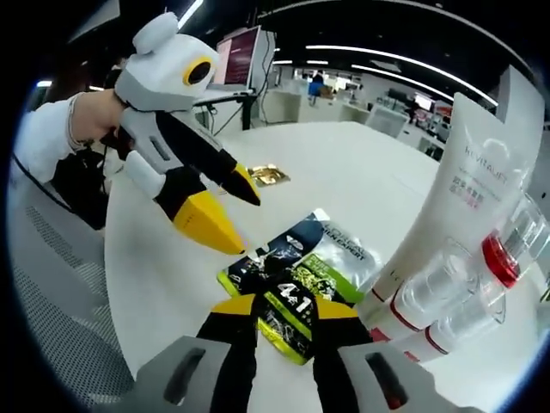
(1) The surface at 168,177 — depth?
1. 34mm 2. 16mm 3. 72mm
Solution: 3
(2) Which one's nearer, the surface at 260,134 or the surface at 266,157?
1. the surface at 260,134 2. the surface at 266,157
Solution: 2
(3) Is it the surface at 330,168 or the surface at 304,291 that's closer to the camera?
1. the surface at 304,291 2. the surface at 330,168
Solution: 1
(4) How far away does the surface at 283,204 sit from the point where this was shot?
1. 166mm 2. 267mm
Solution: 2
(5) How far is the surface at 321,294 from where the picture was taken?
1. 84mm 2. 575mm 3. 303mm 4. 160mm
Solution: 4
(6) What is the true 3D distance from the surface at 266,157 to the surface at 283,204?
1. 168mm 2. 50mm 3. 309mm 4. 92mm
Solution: 1
